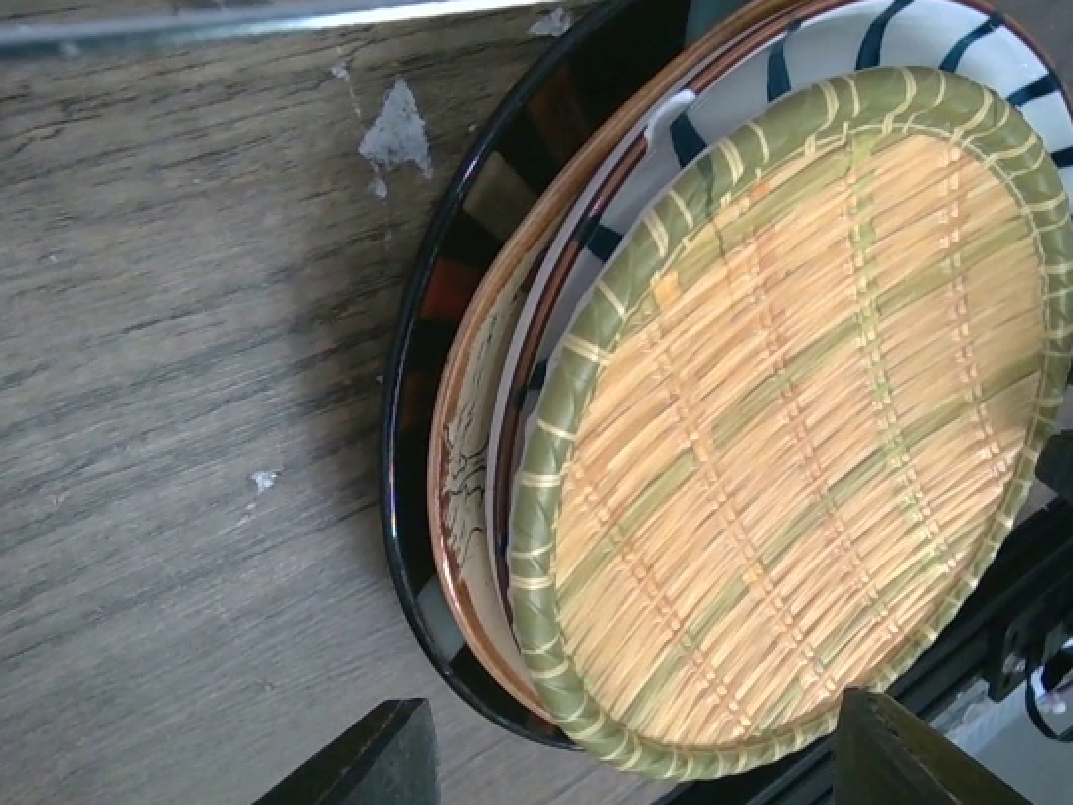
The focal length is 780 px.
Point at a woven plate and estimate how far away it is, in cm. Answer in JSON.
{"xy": [803, 396], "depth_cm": 18.9}
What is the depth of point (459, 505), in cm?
15.7
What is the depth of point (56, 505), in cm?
14.6
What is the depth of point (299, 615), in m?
0.185
